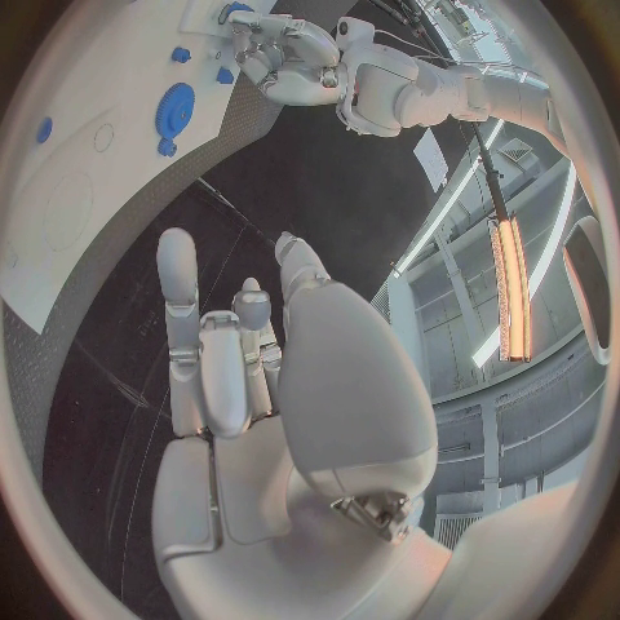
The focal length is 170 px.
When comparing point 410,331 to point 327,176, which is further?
point 410,331

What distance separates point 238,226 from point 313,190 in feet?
1.490

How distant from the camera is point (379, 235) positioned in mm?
1059

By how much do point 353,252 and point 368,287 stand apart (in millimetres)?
278

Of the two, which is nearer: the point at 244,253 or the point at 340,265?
the point at 244,253

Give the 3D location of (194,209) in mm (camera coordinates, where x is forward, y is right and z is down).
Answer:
(742, -574, -416)

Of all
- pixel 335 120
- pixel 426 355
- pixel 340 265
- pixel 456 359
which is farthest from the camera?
pixel 426 355

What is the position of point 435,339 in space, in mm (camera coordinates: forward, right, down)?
(2295, 2096, 380)

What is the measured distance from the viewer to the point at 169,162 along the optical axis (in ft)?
0.603

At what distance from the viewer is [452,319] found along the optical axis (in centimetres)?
211.6

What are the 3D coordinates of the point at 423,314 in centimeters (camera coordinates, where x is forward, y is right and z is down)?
(258.8, 203.9, 7.2)

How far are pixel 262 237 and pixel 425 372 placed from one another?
2.641 meters

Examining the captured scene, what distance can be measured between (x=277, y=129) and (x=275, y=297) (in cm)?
73.6

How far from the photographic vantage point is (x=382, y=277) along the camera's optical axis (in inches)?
47.77

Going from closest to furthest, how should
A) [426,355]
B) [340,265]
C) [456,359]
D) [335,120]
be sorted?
[335,120] → [340,265] → [456,359] → [426,355]

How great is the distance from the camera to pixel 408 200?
93.9cm

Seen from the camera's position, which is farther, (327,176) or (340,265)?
(340,265)

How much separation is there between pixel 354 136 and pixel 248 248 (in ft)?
2.551

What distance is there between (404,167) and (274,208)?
834 millimetres

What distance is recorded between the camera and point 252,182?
0.851 metres

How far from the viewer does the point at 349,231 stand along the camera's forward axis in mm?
1040

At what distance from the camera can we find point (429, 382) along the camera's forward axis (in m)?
2.149

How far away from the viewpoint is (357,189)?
90.7 cm
